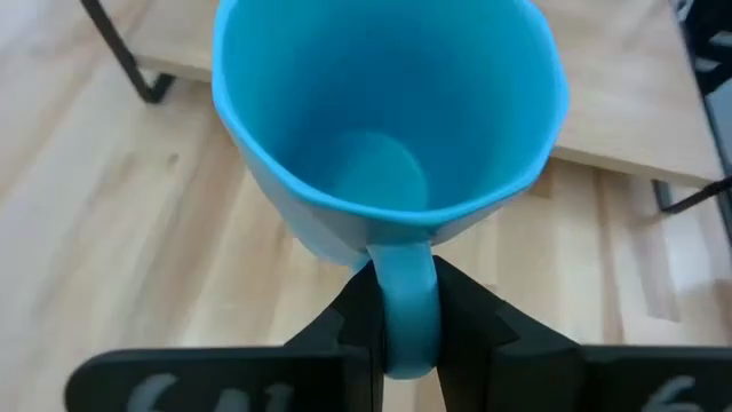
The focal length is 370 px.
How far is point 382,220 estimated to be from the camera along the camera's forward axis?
6.9 centimetres

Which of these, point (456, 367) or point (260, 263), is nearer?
point (456, 367)

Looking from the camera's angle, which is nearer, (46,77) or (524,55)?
(524,55)

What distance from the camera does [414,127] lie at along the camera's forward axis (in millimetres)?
138

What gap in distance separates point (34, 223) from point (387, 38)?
23.5 cm

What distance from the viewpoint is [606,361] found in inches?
1.37

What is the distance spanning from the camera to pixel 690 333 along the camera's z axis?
25.7cm

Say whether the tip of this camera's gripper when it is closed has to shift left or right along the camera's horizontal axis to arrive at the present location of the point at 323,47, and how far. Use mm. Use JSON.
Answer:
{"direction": "left", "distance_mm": 25}

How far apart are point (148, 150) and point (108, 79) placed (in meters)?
0.073

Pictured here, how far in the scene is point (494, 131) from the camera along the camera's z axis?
110mm

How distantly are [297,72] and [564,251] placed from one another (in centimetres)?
23.8

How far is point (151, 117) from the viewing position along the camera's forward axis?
0.262 m

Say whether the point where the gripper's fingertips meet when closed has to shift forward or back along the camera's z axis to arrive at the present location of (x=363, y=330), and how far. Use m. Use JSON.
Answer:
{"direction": "back", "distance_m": 0.045}

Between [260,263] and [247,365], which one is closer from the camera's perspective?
[247,365]

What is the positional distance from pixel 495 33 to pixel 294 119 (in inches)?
2.63

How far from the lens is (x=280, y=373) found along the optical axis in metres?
0.036

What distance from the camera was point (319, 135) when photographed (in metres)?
0.139

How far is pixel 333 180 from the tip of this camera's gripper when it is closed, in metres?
0.049

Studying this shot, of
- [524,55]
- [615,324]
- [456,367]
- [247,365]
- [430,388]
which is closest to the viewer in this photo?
[247,365]

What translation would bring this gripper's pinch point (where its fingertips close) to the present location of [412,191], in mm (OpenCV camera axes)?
(6, -26, 31)

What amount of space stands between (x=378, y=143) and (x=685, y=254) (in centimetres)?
28.9

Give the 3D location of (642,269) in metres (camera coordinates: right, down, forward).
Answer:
(0.204, 0.045, 0.274)

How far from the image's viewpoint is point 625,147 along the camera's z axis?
0.830ft

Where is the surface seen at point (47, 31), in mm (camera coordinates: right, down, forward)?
(-246, -137, 281)

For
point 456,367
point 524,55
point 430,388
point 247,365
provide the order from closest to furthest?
1. point 247,365
2. point 456,367
3. point 524,55
4. point 430,388

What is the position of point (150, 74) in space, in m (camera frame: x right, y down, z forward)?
(-0.154, -0.095, 0.257)
